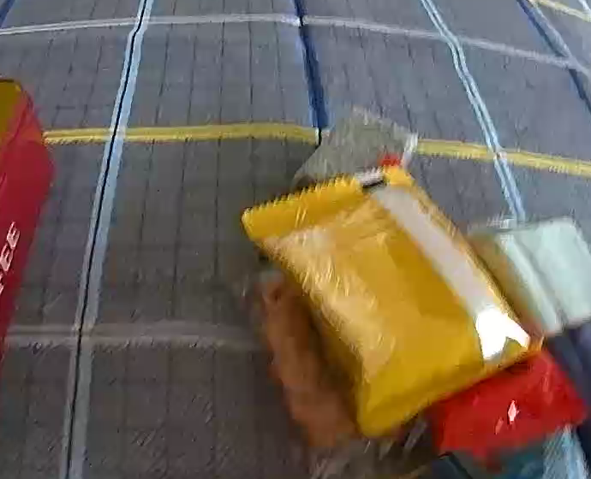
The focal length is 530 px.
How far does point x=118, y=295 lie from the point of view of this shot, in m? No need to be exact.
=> 0.20 meters
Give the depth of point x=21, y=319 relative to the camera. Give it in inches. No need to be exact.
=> 7 inches
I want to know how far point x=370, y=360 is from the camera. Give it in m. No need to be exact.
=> 0.15 meters
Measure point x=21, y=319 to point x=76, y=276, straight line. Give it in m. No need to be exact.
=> 0.03 meters
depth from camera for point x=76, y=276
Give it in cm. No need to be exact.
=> 20 centimeters
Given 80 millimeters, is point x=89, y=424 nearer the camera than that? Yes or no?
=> no
